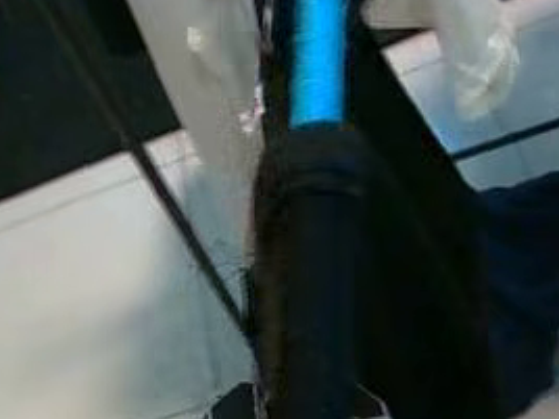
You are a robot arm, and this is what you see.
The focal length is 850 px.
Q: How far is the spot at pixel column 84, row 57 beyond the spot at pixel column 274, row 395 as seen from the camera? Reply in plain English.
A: The gap is 68.9 centimeters.
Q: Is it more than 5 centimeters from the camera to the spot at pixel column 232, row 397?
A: Yes
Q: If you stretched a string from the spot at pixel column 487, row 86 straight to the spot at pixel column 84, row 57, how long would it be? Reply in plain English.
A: Looks like 35.3 centimeters.
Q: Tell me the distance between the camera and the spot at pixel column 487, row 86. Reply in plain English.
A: It's about 71.5 centimeters away.
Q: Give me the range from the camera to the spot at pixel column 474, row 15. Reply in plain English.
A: 70.3 centimeters or so.
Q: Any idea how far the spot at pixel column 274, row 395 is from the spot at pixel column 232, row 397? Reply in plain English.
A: Around 0.5 centimeters, point to point.
